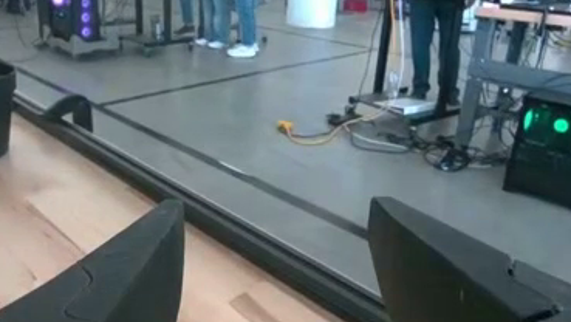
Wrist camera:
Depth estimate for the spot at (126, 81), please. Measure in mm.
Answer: The camera is 3631 millimetres from the spot at (126, 81).
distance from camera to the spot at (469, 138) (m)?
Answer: Somewhere near 2.885 metres.
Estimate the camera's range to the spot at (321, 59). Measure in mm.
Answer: Its depth is about 4435 millimetres.
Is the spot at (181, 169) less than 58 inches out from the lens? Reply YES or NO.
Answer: NO
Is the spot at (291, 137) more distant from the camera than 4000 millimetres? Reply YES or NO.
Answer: NO
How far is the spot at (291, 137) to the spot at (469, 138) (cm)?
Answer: That's roughly 96.1 centimetres.
